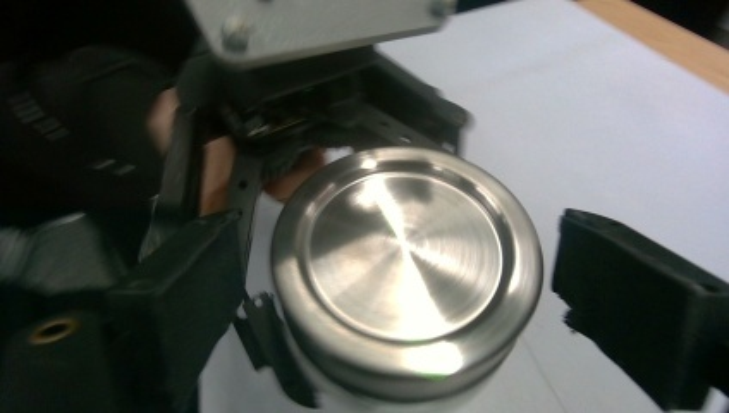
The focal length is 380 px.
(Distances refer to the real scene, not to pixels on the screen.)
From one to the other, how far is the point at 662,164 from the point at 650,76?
0.131 meters

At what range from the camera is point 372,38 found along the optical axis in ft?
0.291

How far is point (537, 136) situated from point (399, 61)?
0.184 metres

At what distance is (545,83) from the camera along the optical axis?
15.43 inches

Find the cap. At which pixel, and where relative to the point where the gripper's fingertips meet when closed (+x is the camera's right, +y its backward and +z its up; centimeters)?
[404,258], offset (0.2, 1.6, -0.7)

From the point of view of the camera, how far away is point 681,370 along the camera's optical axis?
62 millimetres

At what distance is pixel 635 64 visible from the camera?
15.69 inches

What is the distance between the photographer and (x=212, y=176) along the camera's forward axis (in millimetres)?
131

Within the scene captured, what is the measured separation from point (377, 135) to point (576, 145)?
272 mm

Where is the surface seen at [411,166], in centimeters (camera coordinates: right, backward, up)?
(1.4, -11.1, 1.2)

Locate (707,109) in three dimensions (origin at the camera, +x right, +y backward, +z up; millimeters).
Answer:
(319, -345, 90)

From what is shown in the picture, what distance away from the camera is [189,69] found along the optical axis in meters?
0.121

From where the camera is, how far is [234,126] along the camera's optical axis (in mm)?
121

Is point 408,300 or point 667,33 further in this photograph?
point 667,33

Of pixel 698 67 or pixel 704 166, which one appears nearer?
pixel 704 166

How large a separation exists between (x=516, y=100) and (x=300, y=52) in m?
0.347

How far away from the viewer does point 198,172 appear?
124 mm

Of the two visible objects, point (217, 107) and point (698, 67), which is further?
point (698, 67)
